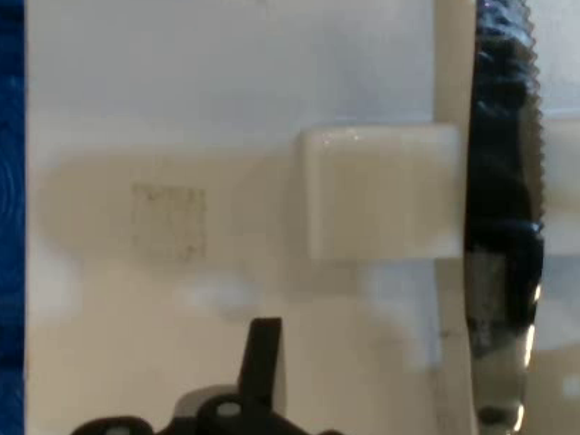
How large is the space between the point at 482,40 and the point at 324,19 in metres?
0.042

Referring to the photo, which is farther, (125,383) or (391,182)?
(125,383)

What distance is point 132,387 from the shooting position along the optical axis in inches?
8.92

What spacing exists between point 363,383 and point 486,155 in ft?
0.225

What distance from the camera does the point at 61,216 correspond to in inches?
8.75

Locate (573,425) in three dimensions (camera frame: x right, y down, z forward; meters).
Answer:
(0.071, 0.052, 0.216)

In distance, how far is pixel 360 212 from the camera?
200 millimetres

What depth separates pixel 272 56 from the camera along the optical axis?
0.694ft

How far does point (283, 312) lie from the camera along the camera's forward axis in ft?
0.721

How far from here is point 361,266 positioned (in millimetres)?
216

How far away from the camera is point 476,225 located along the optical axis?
19.3 cm

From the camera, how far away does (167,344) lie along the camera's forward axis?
224mm

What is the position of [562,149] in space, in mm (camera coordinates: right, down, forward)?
(62, -15, 193)

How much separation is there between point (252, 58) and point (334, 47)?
21 millimetres

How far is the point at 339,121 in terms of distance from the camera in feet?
0.695

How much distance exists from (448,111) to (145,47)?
3.02 inches

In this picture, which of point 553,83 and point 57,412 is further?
point 57,412

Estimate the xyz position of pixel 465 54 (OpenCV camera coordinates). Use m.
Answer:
(0.043, -0.040, 0.207)

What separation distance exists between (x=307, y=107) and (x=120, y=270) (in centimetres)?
6.4

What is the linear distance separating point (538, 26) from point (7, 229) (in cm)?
31.7
